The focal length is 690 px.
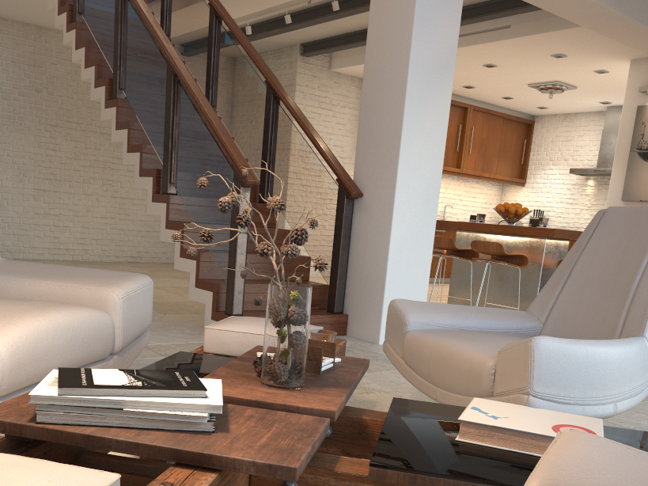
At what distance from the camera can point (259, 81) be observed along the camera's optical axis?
6.05m

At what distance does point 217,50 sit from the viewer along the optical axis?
6597 millimetres

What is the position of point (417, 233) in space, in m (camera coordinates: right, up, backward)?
(0.66, 0.06, -5.01)

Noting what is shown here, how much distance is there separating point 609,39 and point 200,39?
402 centimetres

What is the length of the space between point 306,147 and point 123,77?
1756 millimetres

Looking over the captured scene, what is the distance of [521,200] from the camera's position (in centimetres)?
1222

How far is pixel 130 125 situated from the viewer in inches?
228

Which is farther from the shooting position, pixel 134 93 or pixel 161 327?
pixel 134 93

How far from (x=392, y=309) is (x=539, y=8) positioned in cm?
485

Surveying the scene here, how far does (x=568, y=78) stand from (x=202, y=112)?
5.95 meters

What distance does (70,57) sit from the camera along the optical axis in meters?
9.15

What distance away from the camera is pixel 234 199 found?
1.98 meters

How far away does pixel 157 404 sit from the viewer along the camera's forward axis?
1384 millimetres

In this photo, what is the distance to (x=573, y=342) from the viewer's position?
7.33ft

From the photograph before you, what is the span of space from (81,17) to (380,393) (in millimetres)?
5108

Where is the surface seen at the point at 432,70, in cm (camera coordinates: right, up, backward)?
(73, 114, -494)

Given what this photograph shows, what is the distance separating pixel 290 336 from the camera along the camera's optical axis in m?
1.79

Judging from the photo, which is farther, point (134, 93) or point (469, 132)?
point (469, 132)

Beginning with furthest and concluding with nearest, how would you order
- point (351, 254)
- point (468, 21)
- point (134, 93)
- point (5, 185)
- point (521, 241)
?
point (5, 185) > point (468, 21) > point (521, 241) > point (134, 93) > point (351, 254)

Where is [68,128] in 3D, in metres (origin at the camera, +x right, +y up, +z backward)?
(-3.32, 1.46, -9.18)

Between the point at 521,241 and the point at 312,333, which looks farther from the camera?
the point at 521,241

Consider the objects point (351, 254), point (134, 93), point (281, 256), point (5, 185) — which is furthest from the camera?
point (5, 185)

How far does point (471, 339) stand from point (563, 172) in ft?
31.8
